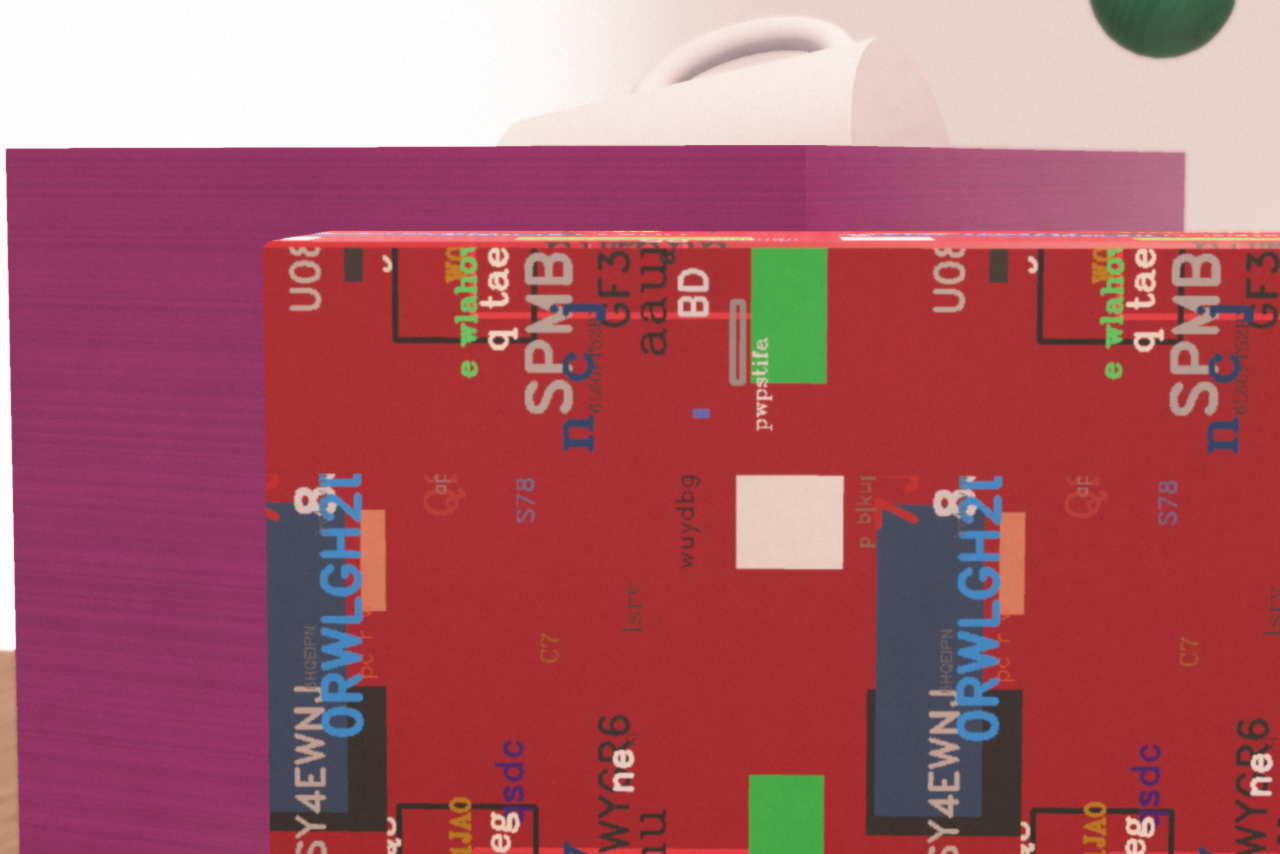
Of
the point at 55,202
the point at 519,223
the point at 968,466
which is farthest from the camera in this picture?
the point at 55,202

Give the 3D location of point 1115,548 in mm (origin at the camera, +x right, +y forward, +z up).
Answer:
(63, 368, -16)

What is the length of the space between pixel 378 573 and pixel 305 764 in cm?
2.8

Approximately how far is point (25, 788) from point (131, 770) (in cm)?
3.1

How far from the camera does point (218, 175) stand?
2.042 ft

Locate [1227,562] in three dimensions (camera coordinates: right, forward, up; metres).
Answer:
(0.077, 0.368, -0.018)

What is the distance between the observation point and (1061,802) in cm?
37.1

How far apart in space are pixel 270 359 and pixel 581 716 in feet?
0.21

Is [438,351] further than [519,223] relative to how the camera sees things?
No

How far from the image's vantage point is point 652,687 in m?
0.37

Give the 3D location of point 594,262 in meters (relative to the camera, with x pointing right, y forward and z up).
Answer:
(-0.006, 0.366, 0.022)

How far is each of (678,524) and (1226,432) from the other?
0.239 ft

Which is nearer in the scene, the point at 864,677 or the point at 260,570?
the point at 864,677

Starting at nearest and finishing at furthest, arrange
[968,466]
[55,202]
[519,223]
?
[968,466] → [519,223] → [55,202]

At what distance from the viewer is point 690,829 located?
0.37 meters

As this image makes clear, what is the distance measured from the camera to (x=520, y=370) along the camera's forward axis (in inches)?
14.48

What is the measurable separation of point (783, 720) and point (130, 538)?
303mm

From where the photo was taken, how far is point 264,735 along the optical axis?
0.63m

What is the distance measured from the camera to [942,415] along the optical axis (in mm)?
367

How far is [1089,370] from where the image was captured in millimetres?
366

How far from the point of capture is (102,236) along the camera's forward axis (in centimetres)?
63.7

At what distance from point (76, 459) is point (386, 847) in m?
0.29
